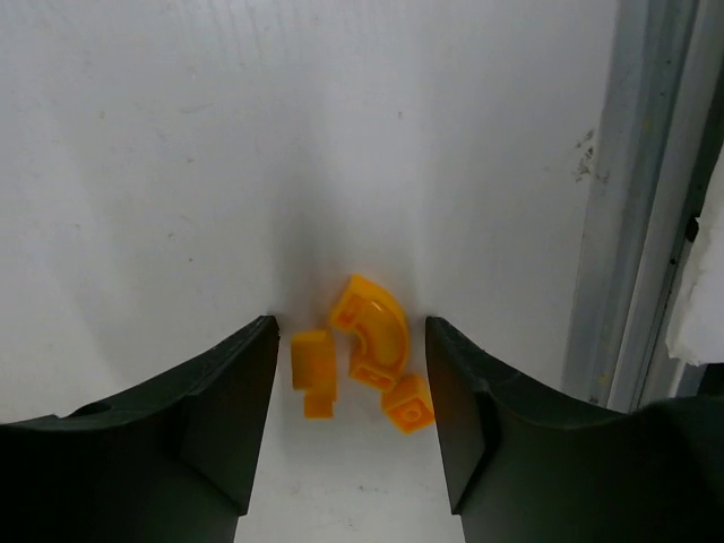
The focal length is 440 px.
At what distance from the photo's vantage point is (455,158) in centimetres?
12.2

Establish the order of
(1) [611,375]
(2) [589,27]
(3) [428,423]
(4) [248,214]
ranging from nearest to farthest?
1. (2) [589,27]
2. (4) [248,214]
3. (3) [428,423]
4. (1) [611,375]

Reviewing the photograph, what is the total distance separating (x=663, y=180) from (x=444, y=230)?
64 millimetres

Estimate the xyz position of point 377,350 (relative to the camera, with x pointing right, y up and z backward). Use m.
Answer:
(0.004, -0.024, -0.146)

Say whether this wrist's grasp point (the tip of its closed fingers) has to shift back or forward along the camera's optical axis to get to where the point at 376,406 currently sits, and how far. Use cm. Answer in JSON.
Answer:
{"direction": "forward", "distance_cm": 2.0}

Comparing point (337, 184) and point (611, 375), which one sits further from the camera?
point (611, 375)

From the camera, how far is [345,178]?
0.125 meters

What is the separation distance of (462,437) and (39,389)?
0.542 feet

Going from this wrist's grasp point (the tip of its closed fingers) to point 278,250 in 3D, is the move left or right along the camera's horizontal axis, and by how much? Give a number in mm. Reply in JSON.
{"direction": "left", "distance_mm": 21}

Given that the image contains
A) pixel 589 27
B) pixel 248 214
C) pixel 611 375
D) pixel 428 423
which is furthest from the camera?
pixel 611 375

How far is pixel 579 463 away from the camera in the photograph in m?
0.048

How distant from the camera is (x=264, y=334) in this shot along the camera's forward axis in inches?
5.31

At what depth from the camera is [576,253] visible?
135 millimetres

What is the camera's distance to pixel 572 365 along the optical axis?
174 mm

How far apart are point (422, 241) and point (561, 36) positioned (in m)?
0.063

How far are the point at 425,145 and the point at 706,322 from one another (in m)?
0.110

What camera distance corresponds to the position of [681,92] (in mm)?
113

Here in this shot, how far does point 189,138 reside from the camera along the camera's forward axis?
0.120 metres

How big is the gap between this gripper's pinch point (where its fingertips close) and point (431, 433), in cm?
6.3

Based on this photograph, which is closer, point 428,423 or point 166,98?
point 166,98

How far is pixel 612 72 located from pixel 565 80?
0.012 meters

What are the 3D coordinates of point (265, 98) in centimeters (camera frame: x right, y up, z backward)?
(-2.6, 4.7, -11.5)

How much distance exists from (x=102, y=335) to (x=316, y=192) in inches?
3.74

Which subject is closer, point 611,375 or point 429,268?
point 429,268

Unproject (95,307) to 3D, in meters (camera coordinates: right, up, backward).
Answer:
(-0.092, -0.010, -0.149)

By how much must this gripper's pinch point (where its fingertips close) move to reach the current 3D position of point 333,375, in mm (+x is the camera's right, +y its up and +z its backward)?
(-5, -17, -2)

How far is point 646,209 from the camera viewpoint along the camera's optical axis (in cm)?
13.0
